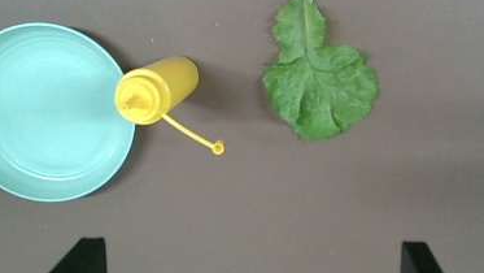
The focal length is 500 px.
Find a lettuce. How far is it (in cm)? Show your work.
Position in the image: (321, 74)
Endpoints: (274, 19), (349, 126)
Apparent size = sqrt((349 - 274)**2 + (126 - 19)**2) = 131 px
Actual size ~ 14.5 cm
Distance from the camera = focal length * actual size / apparent size = 500 * 14.5 / 131 = 55.3 cm
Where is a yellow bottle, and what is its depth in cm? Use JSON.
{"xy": [158, 91], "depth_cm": 41.6}
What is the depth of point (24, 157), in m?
0.57
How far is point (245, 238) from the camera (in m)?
0.59
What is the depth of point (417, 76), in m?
0.56
